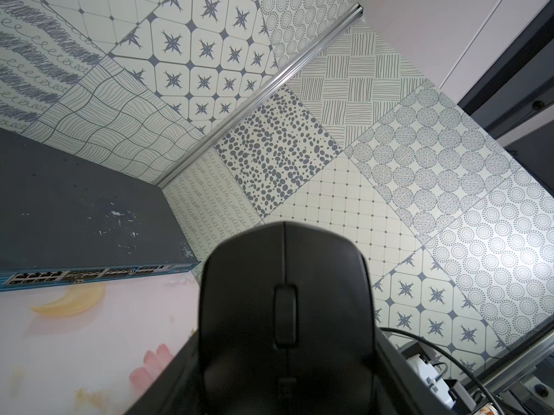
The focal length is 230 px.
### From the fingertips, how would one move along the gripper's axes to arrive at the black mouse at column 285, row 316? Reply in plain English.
0.1 cm left, 2.7 cm up and 1.4 cm back from the fingertips.

